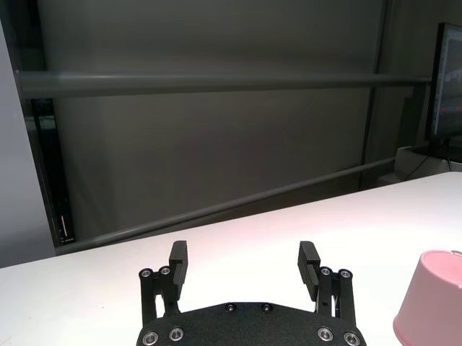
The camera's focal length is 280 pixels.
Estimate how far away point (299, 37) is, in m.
1.04
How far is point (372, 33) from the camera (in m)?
1.25
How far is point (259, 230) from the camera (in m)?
0.46
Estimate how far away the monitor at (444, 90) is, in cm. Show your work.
True size ≈ 37.7 cm
Edge pixels: (444, 23), (444, 139)
Apparent size = 139 − 23 = 116 px
Distance from the camera = focal length × true size / apparent size = 280 × 37.7 / 116 = 91.0 cm
